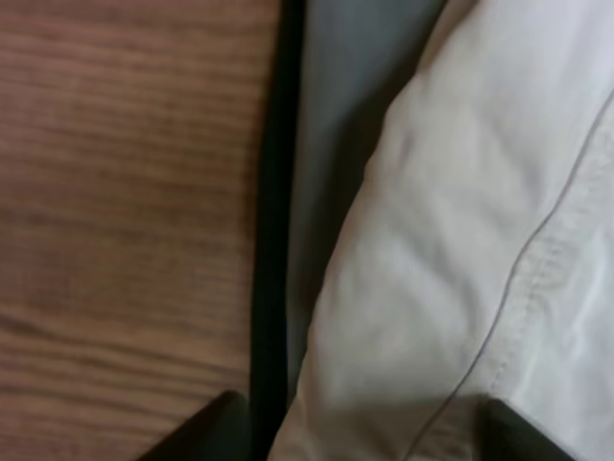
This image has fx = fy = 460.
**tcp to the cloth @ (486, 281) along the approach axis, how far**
1.5 cm

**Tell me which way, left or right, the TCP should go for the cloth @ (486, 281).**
right

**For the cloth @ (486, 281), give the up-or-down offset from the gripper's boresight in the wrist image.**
up by 2.4 cm

